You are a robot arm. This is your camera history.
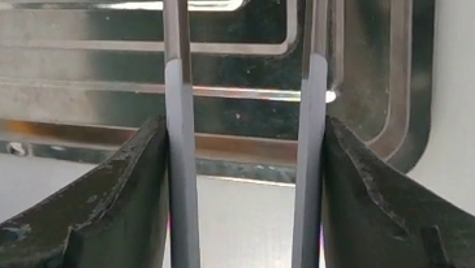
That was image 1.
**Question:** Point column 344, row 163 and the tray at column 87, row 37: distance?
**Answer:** The estimated distance from the tray at column 87, row 37 to point column 344, row 163 is 23.0 centimeters.

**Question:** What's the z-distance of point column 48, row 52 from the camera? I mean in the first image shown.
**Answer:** From the lens, point column 48, row 52 is about 31.8 centimeters away.

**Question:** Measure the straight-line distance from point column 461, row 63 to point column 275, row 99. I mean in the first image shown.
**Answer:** Straight-line distance, point column 461, row 63 to point column 275, row 99: 8.9 centimeters.

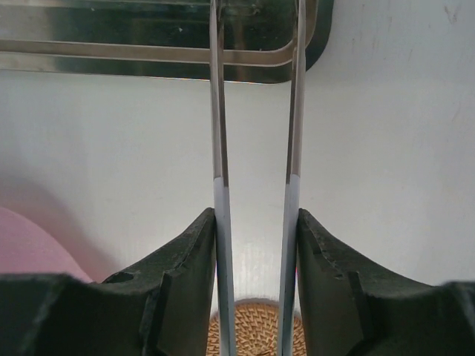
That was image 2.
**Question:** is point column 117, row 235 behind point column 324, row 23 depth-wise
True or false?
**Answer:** True

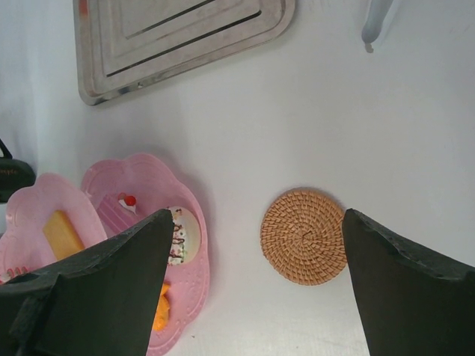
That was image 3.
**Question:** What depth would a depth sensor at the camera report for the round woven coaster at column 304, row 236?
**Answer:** Seen from the camera, the round woven coaster at column 304, row 236 lies at a depth of 33.4 centimeters.

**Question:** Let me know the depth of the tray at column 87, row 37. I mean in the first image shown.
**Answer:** The tray at column 87, row 37 has a depth from the camera of 30.6 centimeters.

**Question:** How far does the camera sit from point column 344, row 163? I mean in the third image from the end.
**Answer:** Point column 344, row 163 appears at a camera distance of 10.9 centimeters.

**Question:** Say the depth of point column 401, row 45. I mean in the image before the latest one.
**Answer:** In camera coordinates, point column 401, row 45 has a depth of 19.3 centimeters.

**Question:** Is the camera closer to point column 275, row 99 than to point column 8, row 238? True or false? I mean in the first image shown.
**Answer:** False

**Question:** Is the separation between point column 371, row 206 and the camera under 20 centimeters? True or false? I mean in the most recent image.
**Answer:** False

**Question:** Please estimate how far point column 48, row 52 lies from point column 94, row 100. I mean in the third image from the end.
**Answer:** The segment joining point column 48, row 52 and point column 94, row 100 has a length of 3.8 centimeters.

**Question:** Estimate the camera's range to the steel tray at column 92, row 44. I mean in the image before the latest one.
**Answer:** The camera is separated from the steel tray at column 92, row 44 by 21.6 centimeters.

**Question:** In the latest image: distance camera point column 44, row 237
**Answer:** The camera sees point column 44, row 237 at a depth of 36.9 centimeters.

